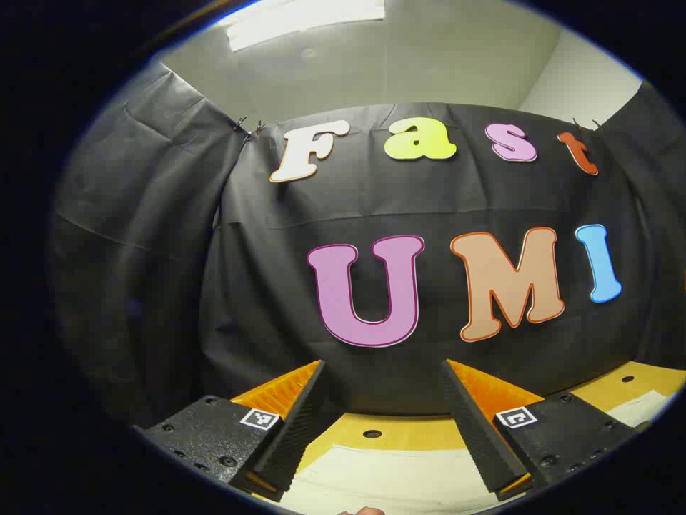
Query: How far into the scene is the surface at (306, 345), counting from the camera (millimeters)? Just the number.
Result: 603
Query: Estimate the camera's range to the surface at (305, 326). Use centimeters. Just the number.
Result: 61.3
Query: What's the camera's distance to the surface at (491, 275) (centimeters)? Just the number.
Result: 48.9
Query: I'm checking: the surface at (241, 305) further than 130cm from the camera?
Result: No
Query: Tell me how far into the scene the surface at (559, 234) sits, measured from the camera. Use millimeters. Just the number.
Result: 457
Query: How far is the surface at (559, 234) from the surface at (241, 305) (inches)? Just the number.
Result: 41.9
